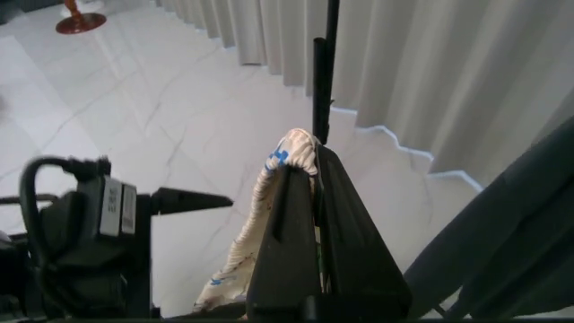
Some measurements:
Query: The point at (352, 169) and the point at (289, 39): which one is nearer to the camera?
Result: the point at (352, 169)
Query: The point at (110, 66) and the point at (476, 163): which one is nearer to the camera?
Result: the point at (476, 163)
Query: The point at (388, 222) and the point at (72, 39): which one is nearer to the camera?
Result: the point at (388, 222)
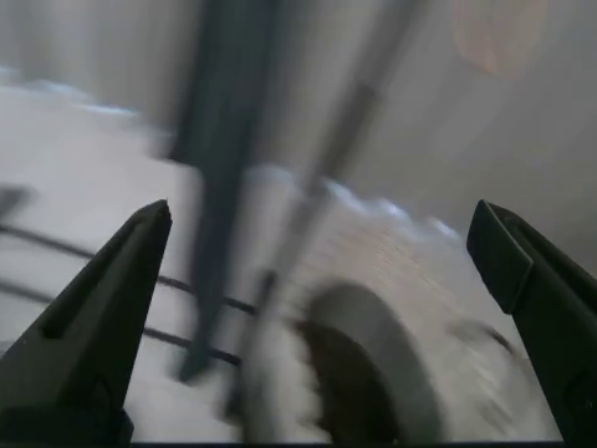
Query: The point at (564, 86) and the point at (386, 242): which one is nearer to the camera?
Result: the point at (386, 242)
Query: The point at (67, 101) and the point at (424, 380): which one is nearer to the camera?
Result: the point at (424, 380)
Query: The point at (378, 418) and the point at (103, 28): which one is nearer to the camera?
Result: the point at (378, 418)
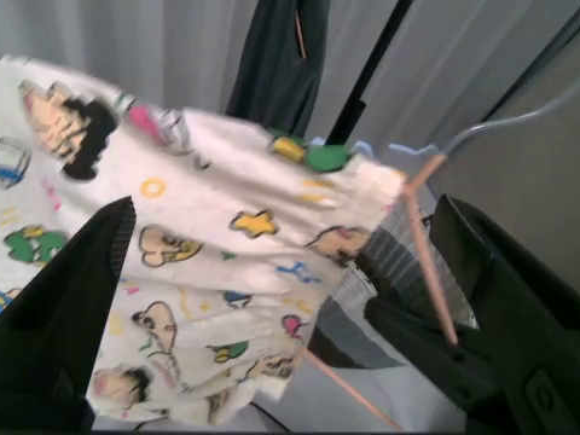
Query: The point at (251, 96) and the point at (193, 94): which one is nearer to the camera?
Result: the point at (251, 96)
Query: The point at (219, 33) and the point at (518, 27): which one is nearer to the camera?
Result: the point at (219, 33)
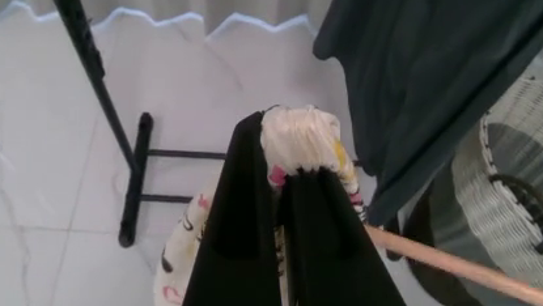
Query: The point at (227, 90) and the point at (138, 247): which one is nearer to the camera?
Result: the point at (138, 247)
